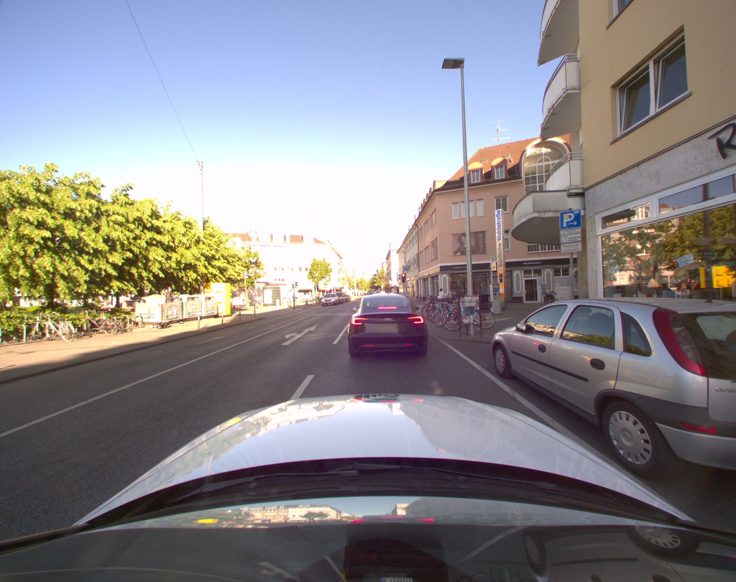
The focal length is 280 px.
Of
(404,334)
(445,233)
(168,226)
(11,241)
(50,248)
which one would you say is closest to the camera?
(404,334)

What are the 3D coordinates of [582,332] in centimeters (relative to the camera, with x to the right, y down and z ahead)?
(230, 47, 303)

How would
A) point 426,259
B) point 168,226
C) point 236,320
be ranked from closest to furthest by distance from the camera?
1. point 168,226
2. point 236,320
3. point 426,259

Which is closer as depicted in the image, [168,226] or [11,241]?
[11,241]

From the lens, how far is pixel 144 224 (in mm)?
14308

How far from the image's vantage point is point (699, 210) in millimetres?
5625

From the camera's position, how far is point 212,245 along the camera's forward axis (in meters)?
18.8

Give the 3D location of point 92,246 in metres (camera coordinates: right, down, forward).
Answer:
(-11.26, -1.71, 11.05)

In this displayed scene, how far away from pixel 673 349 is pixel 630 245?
830cm

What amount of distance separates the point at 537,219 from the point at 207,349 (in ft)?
36.8

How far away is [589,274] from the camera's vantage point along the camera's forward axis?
845 centimetres

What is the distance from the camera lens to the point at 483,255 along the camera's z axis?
25.9 m

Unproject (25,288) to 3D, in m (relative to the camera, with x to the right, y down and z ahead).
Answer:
(-12.48, -0.05, 9.89)

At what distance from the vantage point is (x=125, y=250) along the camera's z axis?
13223 millimetres

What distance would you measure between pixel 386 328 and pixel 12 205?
1425 centimetres

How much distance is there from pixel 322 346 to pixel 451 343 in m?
3.61

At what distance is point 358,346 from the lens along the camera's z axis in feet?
18.9

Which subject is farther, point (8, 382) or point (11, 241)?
point (11, 241)

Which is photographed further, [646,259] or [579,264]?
[579,264]

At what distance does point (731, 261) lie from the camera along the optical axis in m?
5.41

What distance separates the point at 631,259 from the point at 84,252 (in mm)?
20425

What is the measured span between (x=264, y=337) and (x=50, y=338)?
8.27 m

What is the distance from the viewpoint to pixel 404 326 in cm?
584
